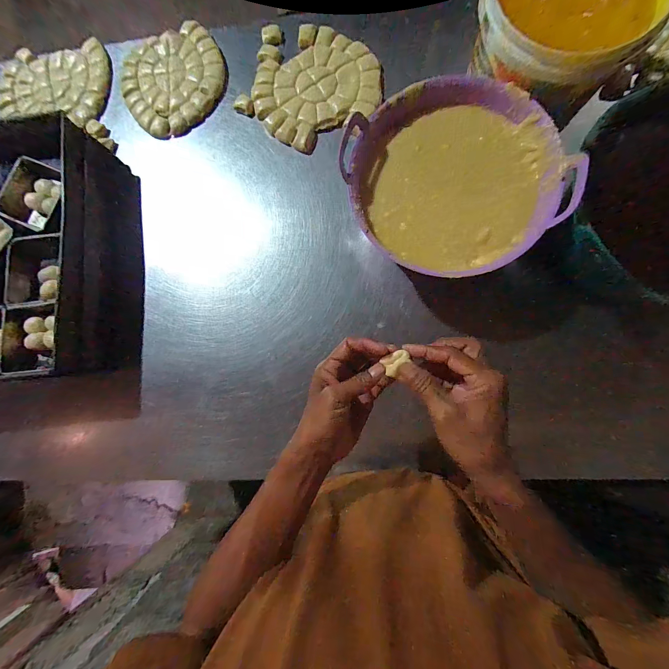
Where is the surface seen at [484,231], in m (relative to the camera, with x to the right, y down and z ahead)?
(0.212, -0.146, 0.429)

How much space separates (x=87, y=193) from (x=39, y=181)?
0.124 metres

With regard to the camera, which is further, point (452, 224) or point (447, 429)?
point (452, 224)

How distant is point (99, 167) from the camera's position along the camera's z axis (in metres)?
0.538

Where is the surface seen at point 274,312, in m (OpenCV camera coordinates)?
(-0.107, -0.039, 0.542)

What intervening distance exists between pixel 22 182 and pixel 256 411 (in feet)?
1.912

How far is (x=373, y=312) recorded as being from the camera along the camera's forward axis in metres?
0.524

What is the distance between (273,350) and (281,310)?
73 mm

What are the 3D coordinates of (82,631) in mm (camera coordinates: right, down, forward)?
(-668, 787, 802)

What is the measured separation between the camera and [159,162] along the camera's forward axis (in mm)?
589

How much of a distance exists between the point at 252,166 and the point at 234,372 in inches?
15.24

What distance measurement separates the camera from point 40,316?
513 millimetres

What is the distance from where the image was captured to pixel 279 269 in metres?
0.551

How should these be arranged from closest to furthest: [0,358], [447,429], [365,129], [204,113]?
[447,429], [365,129], [0,358], [204,113]

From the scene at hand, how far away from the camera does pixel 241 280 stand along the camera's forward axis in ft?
1.831

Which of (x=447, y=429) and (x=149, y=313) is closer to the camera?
(x=447, y=429)

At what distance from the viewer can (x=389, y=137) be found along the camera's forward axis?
0.452 metres

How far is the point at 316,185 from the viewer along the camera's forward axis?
1.826ft

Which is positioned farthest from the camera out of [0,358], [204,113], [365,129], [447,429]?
[204,113]

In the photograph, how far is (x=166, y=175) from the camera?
0.588 metres

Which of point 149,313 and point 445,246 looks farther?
point 149,313

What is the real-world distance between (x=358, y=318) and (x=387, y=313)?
0.163ft

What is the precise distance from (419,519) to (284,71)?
29.47 inches
